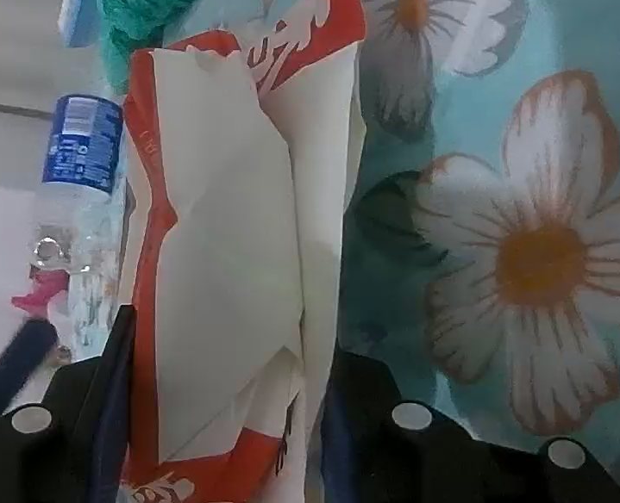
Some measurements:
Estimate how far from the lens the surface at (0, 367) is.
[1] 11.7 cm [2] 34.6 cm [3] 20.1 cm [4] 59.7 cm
3
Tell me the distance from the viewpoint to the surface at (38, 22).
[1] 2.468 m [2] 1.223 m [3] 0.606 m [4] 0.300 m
2
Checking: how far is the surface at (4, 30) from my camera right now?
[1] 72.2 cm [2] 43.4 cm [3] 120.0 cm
3
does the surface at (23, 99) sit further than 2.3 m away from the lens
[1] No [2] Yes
1
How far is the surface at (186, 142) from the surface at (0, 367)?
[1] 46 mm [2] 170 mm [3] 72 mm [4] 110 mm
2
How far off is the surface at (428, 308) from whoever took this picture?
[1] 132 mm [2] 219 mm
1
